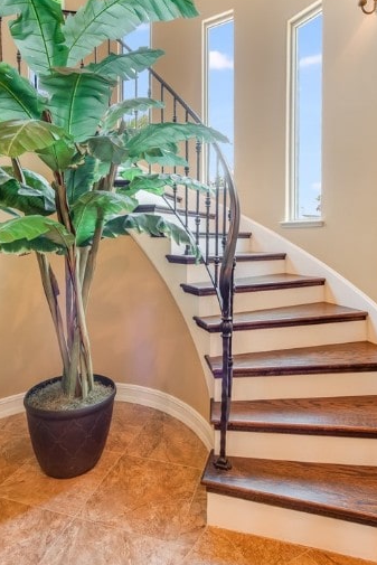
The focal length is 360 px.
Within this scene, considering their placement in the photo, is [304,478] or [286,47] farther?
[286,47]

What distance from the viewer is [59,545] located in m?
1.67

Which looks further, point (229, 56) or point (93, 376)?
point (229, 56)

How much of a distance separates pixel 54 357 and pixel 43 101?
1.92 metres

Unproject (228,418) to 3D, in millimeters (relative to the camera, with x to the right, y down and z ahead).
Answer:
(196, 655, 1859)

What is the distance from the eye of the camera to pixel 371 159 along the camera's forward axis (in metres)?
2.28

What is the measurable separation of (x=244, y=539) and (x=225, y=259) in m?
1.23

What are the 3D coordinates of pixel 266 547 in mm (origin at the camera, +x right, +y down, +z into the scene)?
(333, 1117, 1685)

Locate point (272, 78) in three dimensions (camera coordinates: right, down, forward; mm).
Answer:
(778, -1896, 3154)

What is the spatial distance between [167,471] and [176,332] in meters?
0.85

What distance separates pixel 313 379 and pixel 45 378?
194 cm

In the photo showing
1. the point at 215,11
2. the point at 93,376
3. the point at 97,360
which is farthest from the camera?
the point at 215,11

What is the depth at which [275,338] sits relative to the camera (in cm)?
225

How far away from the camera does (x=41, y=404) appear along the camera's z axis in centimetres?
205

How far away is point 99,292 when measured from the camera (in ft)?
9.15

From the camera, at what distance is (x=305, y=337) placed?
7.53 feet

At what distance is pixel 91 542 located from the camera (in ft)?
5.55

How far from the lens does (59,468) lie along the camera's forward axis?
2.06 meters

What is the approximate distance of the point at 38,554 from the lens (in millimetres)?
1629

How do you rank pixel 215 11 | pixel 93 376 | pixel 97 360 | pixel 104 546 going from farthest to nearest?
pixel 215 11
pixel 97 360
pixel 93 376
pixel 104 546

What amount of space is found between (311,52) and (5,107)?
8.84 feet

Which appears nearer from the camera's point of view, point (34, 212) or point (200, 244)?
point (34, 212)

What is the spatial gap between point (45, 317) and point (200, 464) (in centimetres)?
147
